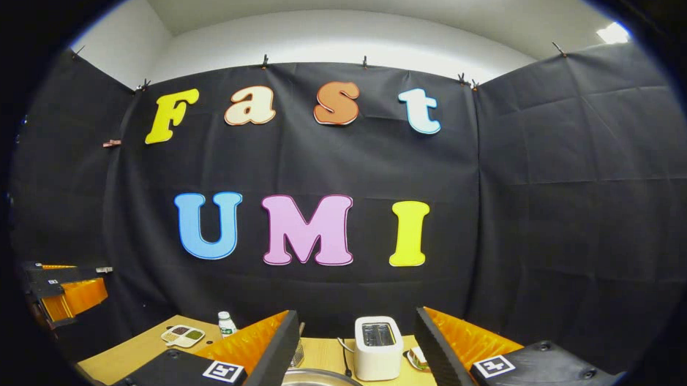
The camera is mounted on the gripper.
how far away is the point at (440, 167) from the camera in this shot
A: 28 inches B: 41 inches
B
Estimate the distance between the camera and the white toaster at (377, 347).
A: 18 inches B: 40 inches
A
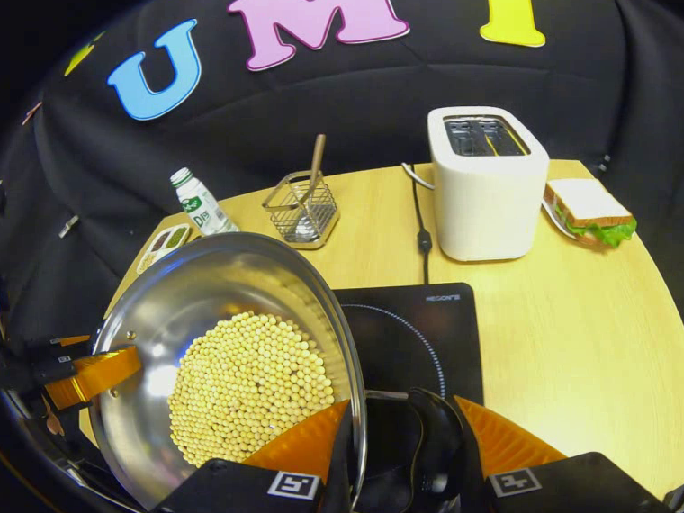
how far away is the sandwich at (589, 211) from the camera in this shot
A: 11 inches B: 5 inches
A
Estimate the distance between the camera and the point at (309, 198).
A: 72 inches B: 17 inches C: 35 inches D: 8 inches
B
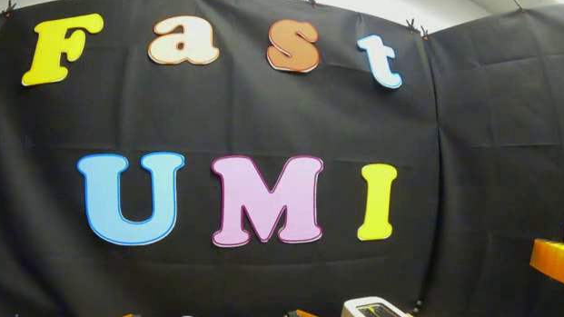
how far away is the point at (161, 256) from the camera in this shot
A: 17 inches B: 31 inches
B
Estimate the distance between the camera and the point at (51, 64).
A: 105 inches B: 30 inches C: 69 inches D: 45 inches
B
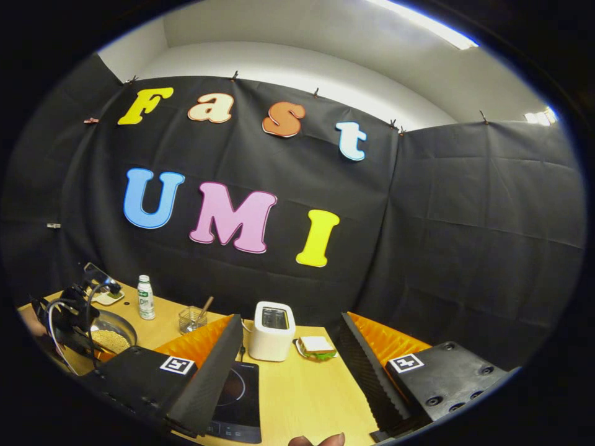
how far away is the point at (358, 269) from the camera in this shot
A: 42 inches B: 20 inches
A
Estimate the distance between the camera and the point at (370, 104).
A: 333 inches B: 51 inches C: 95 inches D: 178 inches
B
